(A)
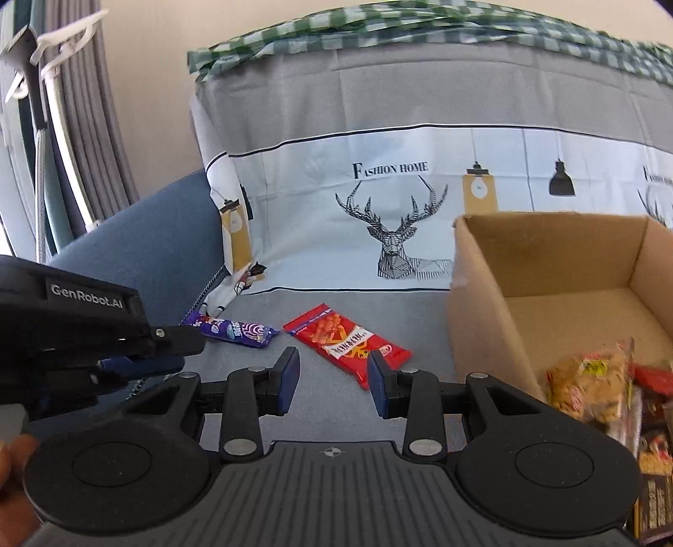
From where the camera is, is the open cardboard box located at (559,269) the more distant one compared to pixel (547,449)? yes
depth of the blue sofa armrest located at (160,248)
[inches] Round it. 14 in
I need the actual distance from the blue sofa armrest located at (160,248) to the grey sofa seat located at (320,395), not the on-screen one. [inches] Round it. 10 in
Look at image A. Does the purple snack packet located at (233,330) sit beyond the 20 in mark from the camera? no
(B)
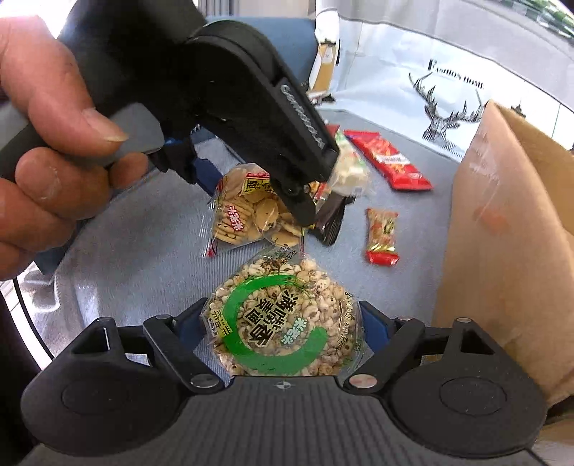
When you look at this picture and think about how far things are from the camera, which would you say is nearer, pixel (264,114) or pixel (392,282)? pixel (264,114)
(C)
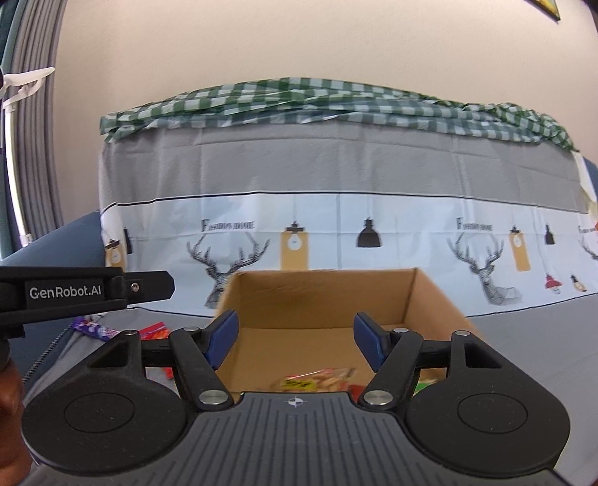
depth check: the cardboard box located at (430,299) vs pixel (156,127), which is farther pixel (156,127)
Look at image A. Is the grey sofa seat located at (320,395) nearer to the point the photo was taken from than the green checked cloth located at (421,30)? yes
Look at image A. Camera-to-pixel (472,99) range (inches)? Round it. 17 in
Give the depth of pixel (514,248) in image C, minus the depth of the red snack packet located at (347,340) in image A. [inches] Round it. 10 in
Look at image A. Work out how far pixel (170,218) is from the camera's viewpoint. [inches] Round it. 15 in
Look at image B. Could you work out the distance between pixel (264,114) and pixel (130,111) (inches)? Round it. 2 in
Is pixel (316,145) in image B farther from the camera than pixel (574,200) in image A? no
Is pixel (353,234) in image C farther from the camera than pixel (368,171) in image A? yes
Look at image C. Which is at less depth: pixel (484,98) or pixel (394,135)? pixel (394,135)
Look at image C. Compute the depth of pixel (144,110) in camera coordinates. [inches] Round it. 21 in
